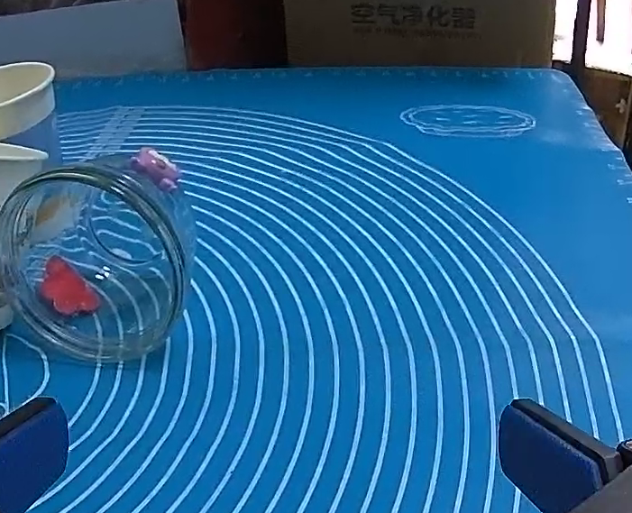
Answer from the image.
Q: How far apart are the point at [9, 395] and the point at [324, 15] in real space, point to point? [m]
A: 0.448 metres
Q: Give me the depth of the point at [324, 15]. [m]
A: 0.587 metres
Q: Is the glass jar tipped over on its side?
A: Yes, it is.
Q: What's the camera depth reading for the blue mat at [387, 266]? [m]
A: 0.327 metres
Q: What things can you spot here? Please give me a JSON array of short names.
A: ["glass jar", "paper cups", "blue mat", "cardboard box", "red decoration", "pink decoration", "gripper fingers"]
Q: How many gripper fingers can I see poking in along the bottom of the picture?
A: There are two gripper fingers.
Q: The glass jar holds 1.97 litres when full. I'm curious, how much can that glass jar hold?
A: 1.97 litres
